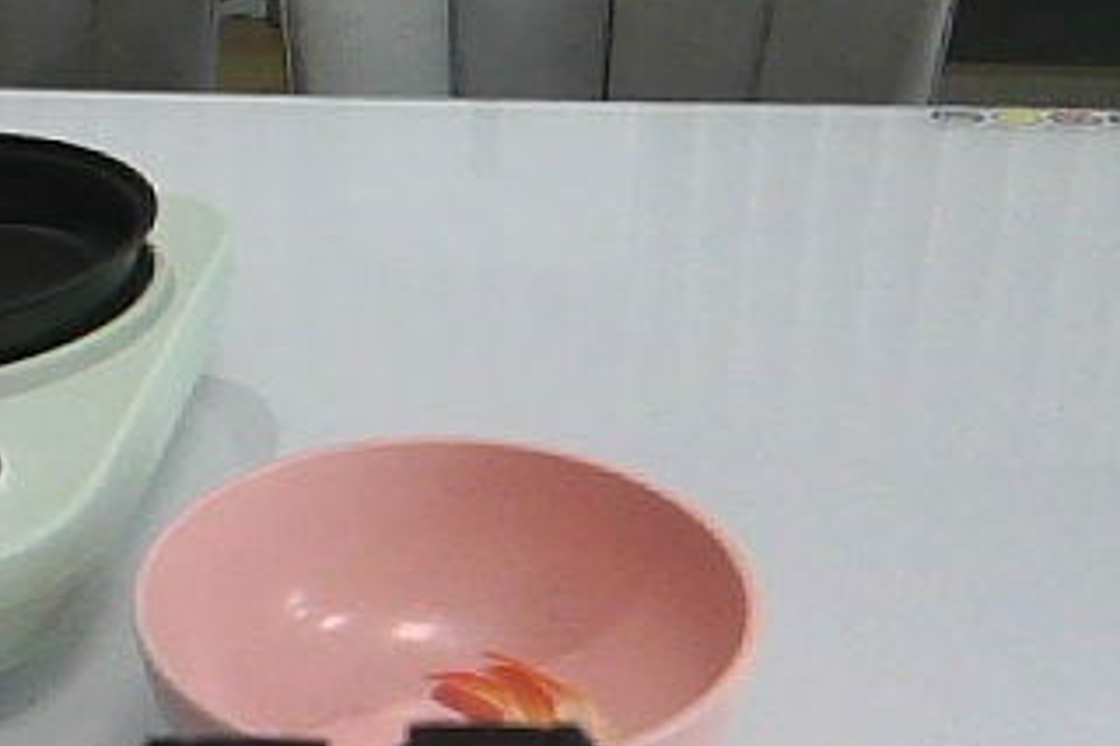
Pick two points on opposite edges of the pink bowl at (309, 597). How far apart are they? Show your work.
Actual size ~ 12.7 cm
Edge pixels: (142, 645), (750, 617)
Size in the image = sqrt((750 - 142)**2 + (645 - 617)**2) = 609 px
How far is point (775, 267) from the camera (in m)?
0.69
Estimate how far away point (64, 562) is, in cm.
39.7
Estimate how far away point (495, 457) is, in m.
0.42
